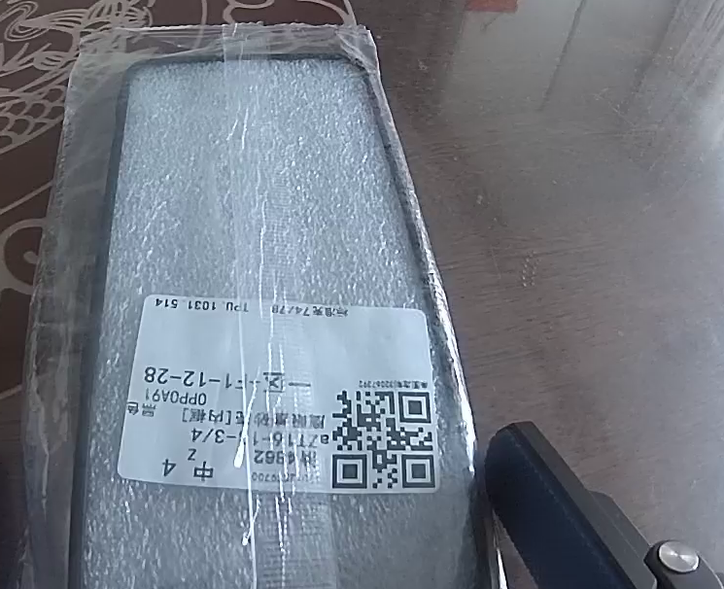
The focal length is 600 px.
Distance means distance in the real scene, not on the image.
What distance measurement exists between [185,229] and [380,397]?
5.9 centimetres

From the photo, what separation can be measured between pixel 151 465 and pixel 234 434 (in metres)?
0.02

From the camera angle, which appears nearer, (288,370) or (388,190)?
(288,370)

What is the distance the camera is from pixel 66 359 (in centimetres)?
11.7

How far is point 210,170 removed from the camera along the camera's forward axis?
0.14 meters

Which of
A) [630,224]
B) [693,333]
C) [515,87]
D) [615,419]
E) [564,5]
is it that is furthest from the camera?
[564,5]

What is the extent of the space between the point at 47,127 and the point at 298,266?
0.10m

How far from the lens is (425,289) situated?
0.14m

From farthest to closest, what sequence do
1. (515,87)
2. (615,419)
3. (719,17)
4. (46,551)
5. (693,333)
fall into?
(719,17) > (515,87) > (693,333) > (615,419) > (46,551)

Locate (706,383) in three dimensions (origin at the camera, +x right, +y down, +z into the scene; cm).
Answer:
(10.2, 2.6, 15.2)

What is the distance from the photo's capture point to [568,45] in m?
0.24

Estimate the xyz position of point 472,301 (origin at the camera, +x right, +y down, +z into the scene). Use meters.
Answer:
(0.029, 0.002, 0.153)

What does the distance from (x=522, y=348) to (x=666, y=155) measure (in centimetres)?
11.9

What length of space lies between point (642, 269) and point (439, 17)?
134 millimetres

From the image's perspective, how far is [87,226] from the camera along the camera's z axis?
5.36 inches

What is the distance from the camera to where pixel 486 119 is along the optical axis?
0.643 feet

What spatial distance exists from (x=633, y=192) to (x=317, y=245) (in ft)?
0.39

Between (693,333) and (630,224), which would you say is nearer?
(693,333)

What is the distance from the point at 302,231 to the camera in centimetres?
13.8

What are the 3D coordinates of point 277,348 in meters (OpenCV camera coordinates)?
(-0.017, 0.011, 0.120)

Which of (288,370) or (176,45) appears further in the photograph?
(176,45)

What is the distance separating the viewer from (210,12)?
208 millimetres

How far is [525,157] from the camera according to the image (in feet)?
0.62
